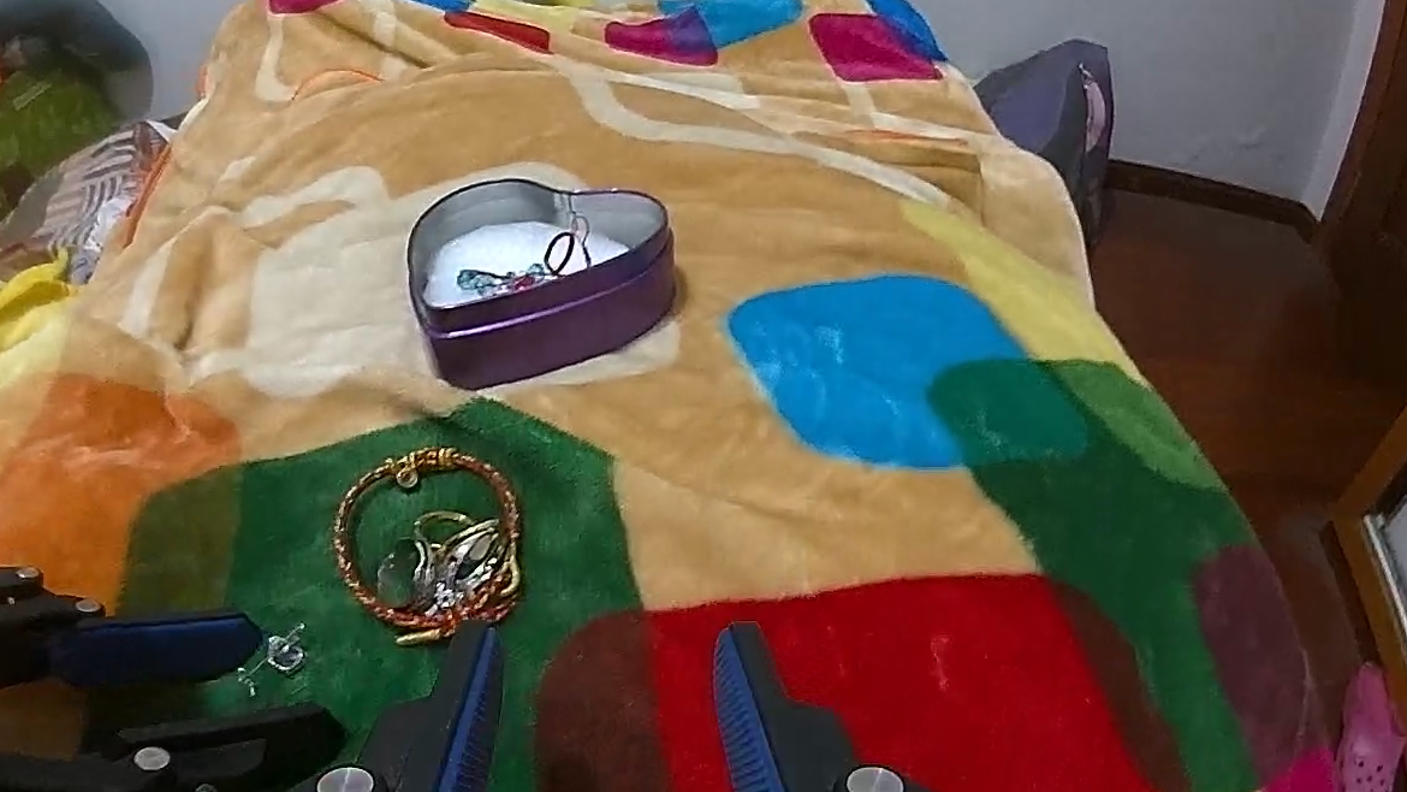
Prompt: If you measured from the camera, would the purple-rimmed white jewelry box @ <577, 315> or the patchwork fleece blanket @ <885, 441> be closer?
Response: the patchwork fleece blanket

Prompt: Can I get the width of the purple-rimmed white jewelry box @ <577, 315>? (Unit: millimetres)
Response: 93 mm

